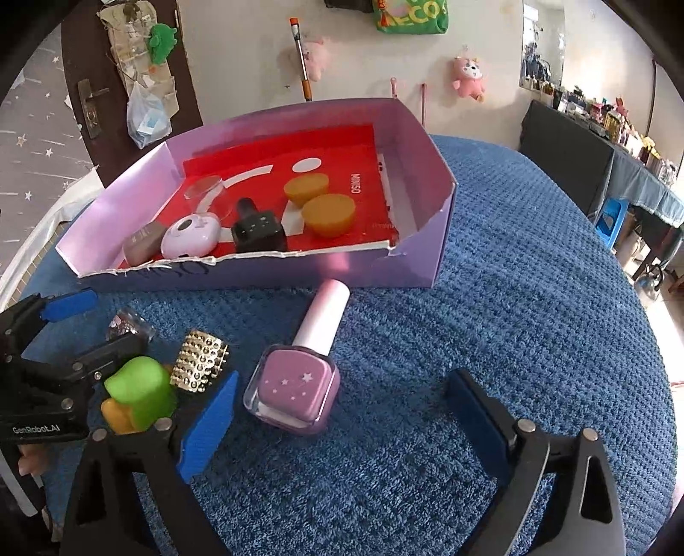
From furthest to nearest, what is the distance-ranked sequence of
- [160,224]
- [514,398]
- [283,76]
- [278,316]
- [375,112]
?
[283,76] → [375,112] → [160,224] → [278,316] → [514,398]

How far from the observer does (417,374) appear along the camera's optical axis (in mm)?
118

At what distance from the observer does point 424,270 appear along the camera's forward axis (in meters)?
0.136

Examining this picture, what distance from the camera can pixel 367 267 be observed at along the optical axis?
0.130 m

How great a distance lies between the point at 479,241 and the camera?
172 mm

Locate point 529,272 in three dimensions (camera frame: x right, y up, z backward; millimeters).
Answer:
(132, 17, -150)

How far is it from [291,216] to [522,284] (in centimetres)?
17.9

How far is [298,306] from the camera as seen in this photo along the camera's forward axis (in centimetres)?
14.8

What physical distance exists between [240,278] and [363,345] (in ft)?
0.259

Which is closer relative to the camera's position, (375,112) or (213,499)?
(213,499)

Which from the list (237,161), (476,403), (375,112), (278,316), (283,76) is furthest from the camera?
(283,76)

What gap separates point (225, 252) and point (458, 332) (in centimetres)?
16.8

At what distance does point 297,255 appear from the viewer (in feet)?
0.398

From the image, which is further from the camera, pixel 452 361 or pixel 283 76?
pixel 283 76

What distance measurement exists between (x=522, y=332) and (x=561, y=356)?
0.031 m

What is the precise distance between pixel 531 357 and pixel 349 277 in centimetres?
11.1

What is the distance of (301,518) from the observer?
0.080 m

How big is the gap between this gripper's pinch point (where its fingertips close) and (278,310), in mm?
50

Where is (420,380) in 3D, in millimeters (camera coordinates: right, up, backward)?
(37, -39, -115)

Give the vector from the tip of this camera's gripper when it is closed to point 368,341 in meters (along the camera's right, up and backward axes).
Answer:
(0.012, 0.014, -0.002)

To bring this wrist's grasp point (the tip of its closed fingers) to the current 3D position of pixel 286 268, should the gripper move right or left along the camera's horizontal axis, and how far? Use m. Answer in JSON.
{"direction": "left", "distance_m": 0.030}

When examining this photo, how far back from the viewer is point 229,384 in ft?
0.319

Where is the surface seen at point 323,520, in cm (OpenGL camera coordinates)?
(-0.8, -9.2, -7.9)

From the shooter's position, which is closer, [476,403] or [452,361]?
[476,403]

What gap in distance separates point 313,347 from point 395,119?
0.853 feet

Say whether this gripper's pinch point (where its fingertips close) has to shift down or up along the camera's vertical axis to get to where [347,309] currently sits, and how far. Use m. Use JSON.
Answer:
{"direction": "up", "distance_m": 0.030}

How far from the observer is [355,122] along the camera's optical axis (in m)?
0.254
